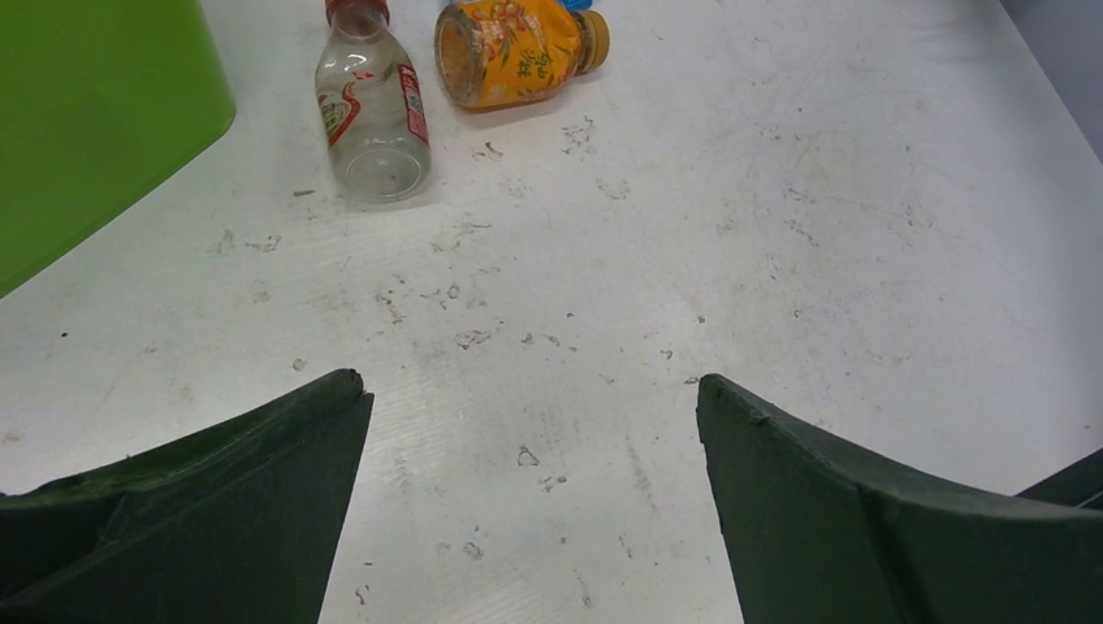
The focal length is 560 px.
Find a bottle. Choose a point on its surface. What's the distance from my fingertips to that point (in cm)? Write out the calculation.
Where the fingertips would meet: at (528, 383), depth ≈ 14.9 cm
Bottle: at (366, 77), depth ≈ 32.7 cm
Ahead = object depth − fingertip depth = 32.7 − 14.9 = 17.8 cm
Right of the fingertips ≈ -10.1 cm
Down from the fingertips ≈ -15.8 cm
Total distance = √(ahead² + right² + down²) = √(17.8² + (-10.1)² + (-15.8)²) = 25.9 cm
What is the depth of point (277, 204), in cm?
34.5
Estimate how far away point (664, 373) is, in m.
0.37
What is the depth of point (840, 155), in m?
0.46
